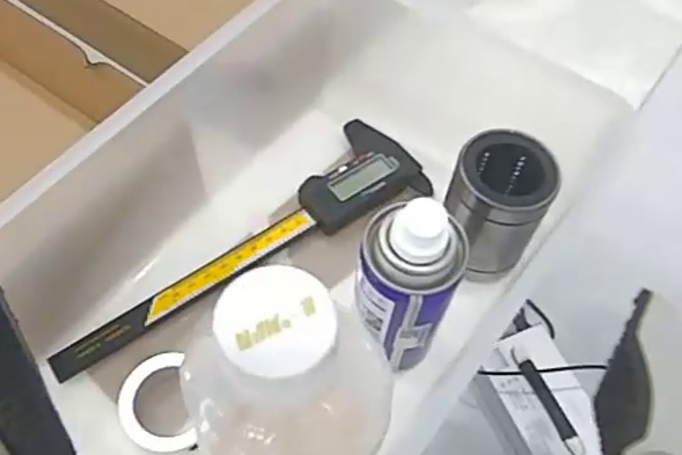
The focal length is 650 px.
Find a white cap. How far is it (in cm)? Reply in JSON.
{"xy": [272, 324], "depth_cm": 15.0}
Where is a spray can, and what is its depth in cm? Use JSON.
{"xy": [412, 249], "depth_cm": 25.3}
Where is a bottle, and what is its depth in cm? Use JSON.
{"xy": [284, 387], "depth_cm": 15.1}
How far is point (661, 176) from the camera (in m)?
1.350
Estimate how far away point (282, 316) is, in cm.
15.1
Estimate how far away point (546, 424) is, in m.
1.026
